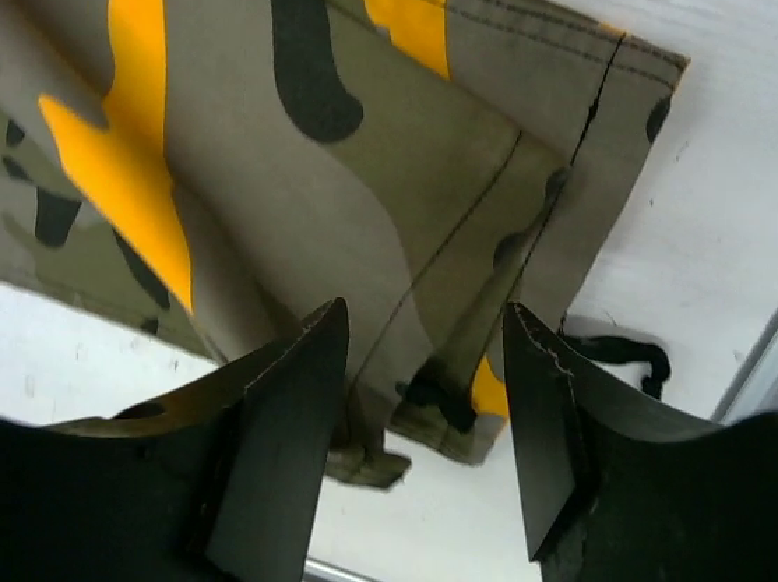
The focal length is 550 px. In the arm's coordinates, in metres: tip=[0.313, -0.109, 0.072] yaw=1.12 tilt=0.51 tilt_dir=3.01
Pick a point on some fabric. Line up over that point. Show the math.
Fabric: pixel (274, 113)
Where the gripper would land: (455, 246)
Gap right in the image ≈ -0.065 m
Gap up in the image ≈ 0.044 m
Image right, in the arm's axes = (cos(yaw), sin(yaw)) = (cos(1.12), sin(1.12)) = (0.436, 0.900)
Image up, in the arm's axes = (-sin(yaw), cos(yaw)) = (-0.900, 0.436)
Move = gap right * image right + gap up * image up = -0.065 * (0.436, 0.900) + 0.044 * (-0.900, 0.436) = (-0.068, -0.039) m
New position = tip + move = (0.313, -0.109) + (-0.068, -0.039) = (0.245, -0.148) m
Length of the move = sqrt((-0.068)^2 + (-0.039)^2) = 0.078 m
Already lined up (within 0.02 m)? 0.078 >= 0.02, so no
